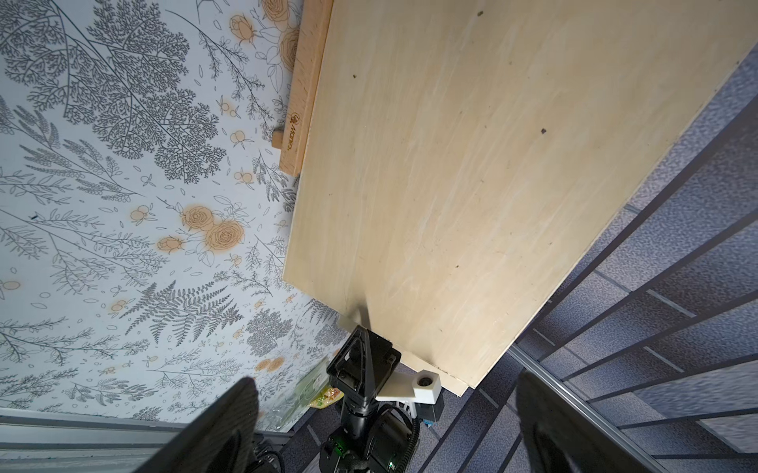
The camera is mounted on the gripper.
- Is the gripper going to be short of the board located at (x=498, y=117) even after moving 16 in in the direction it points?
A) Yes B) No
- B)
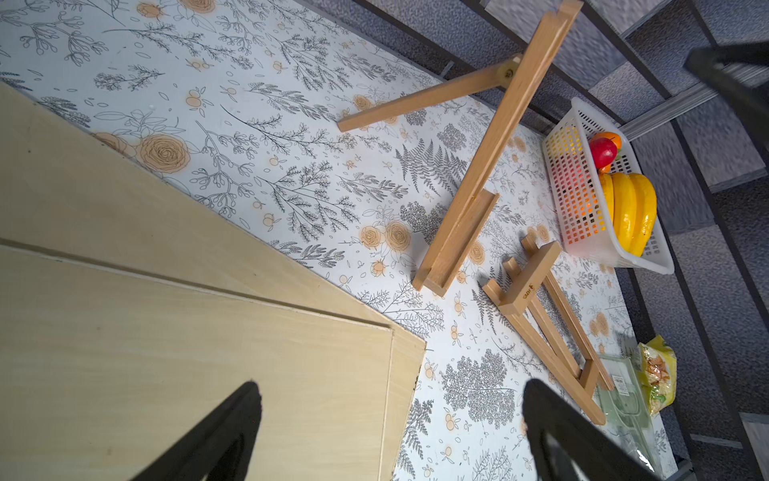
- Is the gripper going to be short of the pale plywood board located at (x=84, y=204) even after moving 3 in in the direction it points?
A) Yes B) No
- A)
